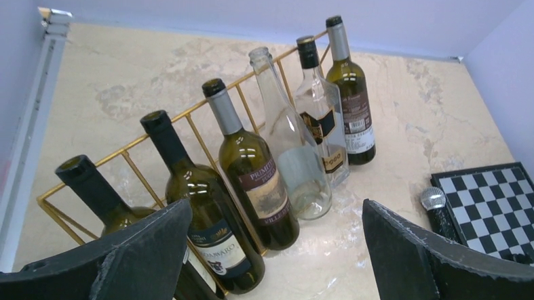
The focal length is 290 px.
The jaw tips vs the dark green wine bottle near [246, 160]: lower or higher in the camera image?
lower

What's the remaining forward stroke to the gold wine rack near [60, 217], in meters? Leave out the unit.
0.07

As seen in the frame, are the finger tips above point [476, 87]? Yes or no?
no

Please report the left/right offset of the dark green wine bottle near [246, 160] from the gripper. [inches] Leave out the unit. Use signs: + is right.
-2

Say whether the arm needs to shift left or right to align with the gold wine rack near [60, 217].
left

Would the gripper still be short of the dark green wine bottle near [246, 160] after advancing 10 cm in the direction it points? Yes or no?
yes

